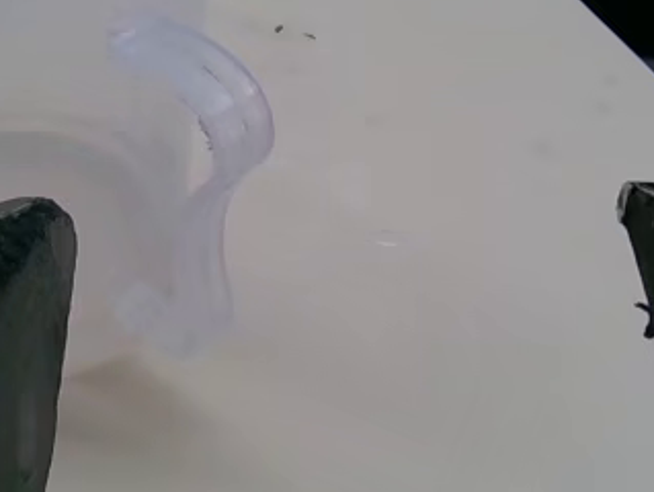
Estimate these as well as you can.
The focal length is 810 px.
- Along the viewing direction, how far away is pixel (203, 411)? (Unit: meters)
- Roughly 0.155 meters from the viewpoint.
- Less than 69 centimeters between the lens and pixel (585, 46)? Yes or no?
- Yes.
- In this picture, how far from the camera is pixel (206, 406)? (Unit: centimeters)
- About 15.5 centimeters.
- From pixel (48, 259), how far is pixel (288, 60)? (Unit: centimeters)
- Roughly 17.2 centimeters in a straight line.
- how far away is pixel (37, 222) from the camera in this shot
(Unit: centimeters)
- I'd estimate 8.7 centimeters.
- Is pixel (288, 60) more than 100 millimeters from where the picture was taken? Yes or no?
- Yes.
